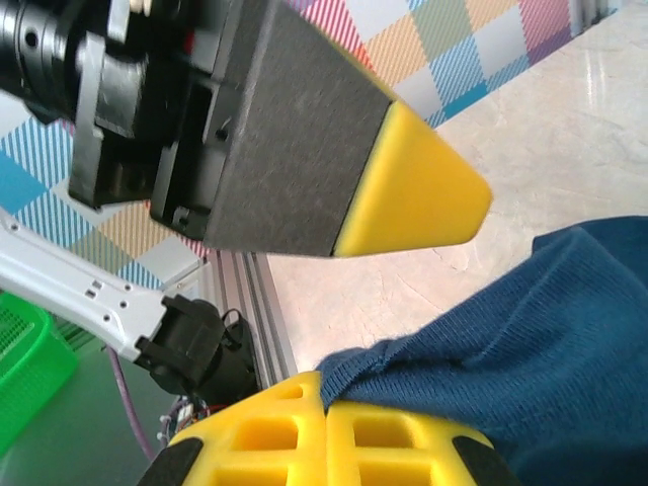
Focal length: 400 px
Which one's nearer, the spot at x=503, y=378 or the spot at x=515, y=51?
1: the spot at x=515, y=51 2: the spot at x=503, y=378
2
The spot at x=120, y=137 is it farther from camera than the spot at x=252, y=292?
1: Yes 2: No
2
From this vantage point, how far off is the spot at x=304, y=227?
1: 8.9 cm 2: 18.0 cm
1
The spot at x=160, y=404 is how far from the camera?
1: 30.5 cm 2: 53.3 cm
2
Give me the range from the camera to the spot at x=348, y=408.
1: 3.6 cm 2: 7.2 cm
2
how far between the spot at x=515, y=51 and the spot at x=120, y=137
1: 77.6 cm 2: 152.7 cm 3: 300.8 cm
1
